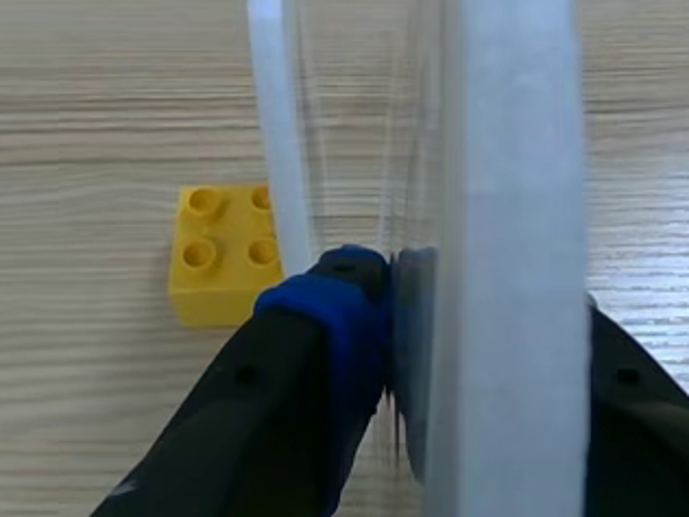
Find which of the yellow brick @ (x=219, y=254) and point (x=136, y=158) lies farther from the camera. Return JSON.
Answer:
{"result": "point (x=136, y=158)"}
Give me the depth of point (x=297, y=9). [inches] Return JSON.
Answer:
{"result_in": 11.3}
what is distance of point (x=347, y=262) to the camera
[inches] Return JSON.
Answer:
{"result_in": 6.4}
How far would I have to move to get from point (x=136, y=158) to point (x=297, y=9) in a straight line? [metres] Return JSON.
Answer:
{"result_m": 0.077}
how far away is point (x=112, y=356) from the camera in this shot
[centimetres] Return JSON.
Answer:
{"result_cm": 22.3}
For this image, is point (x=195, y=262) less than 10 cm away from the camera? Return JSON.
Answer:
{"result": false}
